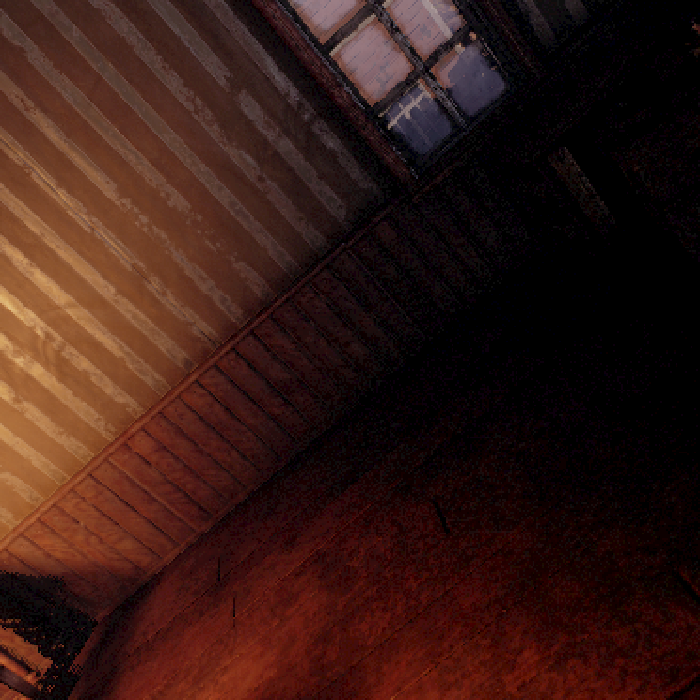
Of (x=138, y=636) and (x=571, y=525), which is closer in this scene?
(x=571, y=525)

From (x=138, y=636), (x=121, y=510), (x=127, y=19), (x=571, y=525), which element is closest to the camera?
(x=571, y=525)

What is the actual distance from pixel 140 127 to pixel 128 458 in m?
2.01

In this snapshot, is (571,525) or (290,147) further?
(290,147)

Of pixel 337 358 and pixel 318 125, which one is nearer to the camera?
pixel 318 125

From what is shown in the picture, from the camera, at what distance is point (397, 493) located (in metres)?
2.81

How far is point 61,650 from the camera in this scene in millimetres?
4227

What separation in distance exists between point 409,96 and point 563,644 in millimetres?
14361

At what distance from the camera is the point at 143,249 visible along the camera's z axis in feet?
11.7

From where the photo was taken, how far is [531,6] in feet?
10.8

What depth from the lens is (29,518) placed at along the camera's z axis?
13.3 ft

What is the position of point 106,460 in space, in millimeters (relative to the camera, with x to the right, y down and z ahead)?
(-1526, 691, 3939)

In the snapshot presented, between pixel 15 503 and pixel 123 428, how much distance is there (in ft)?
2.82

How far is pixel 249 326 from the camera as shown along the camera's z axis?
3.73 m

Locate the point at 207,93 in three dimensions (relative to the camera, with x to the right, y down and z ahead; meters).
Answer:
(-0.77, -1.41, 3.32)

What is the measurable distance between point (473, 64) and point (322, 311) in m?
11.2

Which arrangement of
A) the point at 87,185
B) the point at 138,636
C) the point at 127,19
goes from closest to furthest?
the point at 127,19 < the point at 87,185 < the point at 138,636

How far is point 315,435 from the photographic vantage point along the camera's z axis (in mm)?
4003

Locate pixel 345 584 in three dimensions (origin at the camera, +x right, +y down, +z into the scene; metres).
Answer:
(-0.01, 0.99, 2.59)

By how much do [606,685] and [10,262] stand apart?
3544mm

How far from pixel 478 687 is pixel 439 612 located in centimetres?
34

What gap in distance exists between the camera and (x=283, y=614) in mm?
2760

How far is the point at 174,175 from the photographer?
3.45 metres
